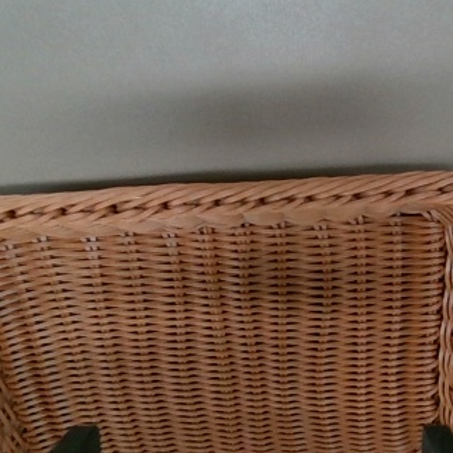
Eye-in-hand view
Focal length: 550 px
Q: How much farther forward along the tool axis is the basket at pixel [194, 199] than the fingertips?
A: 8.7 centimeters
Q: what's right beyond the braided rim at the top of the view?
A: A plain grey surface is right beyond the rim.
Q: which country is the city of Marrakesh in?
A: Marrakesh is in Morocco.
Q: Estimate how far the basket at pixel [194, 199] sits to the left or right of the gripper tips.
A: left by 3.6 centimeters
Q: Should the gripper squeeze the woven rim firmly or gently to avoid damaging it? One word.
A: Gently
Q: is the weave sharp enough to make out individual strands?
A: Yes, the individual strands are easy to make out.
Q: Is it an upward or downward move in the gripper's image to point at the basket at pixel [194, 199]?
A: up
